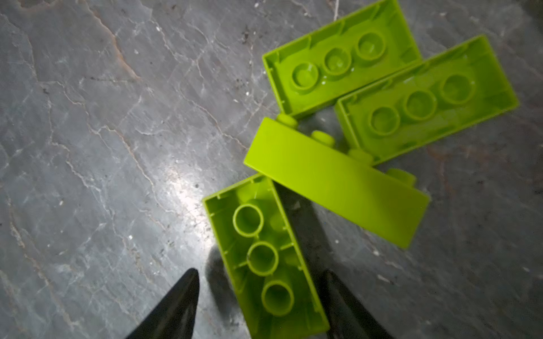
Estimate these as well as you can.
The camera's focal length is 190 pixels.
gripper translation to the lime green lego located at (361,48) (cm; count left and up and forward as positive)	[-5, 10, 4]
